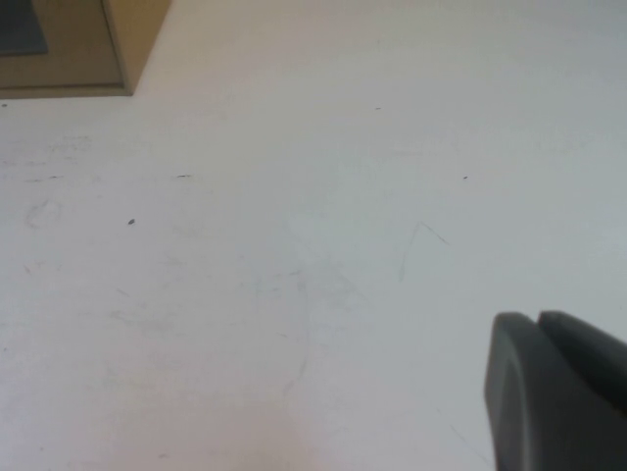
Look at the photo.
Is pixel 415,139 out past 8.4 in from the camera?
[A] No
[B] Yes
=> B
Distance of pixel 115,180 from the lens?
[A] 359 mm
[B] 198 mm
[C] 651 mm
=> A
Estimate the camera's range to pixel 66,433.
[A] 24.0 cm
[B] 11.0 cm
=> A
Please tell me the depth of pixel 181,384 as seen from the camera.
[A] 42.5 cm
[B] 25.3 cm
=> B
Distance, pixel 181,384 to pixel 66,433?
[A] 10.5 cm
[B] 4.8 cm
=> B
